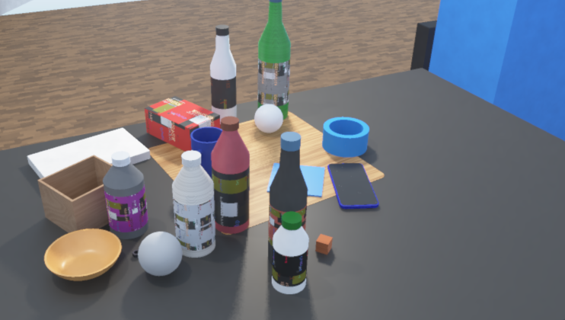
> The point at x=256, y=168 or the bottle at x=290, y=255, farther from camera?
(A) the point at x=256, y=168
(B) the bottle at x=290, y=255
A
> Distance of the bowl at x=83, y=254 from camera < 700 mm?
(A) Yes
(B) No
B
> Which is farther out, the point at x=91, y=314 or the point at x=334, y=203?
(A) the point at x=91, y=314
(B) the point at x=334, y=203
B
> Which is closer to where the photo was taken from, the point at x=296, y=171 or the point at x=470, y=40?
(A) the point at x=296, y=171
(B) the point at x=470, y=40
A
> What's the camera's distance to the point at x=88, y=193?
(A) 1687 mm
(B) 971 mm
B
> Checking: how far is the point at x=503, y=181 from my camera right now?
(A) 1197 mm
(B) 687 mm
A
> The point at x=503, y=181 to the bowl at x=83, y=254, how far?
(A) 1322 mm
(B) 832 mm
B
